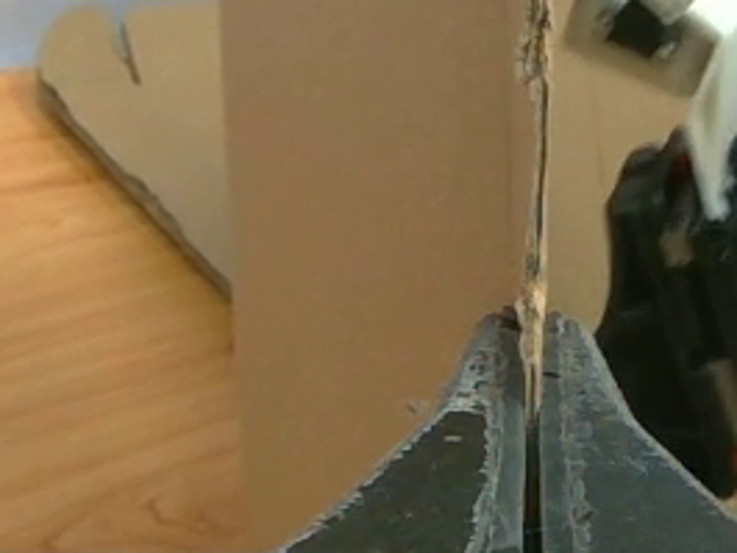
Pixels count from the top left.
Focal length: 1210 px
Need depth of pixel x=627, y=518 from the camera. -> 8.5 cm.
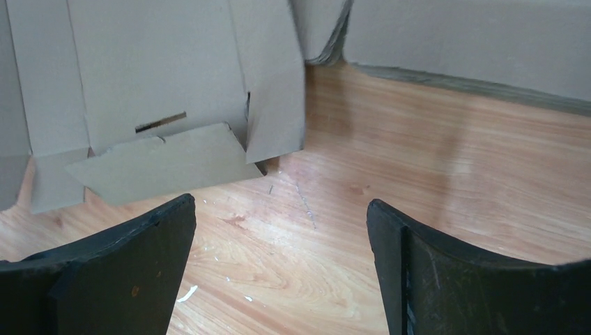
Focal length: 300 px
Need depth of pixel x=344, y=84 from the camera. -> 21.8 cm.
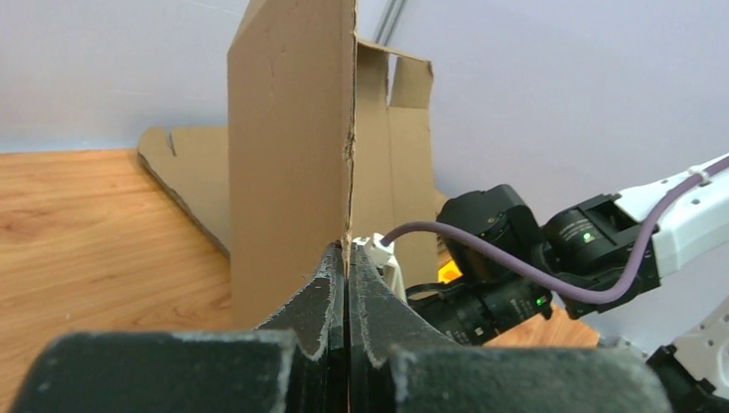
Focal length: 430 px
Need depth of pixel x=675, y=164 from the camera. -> 70.5 cm.
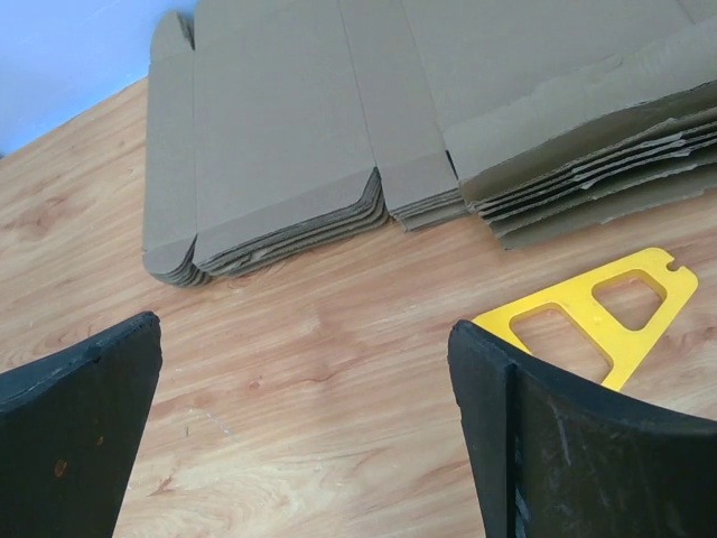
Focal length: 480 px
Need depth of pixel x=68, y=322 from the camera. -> 48.6 cm.
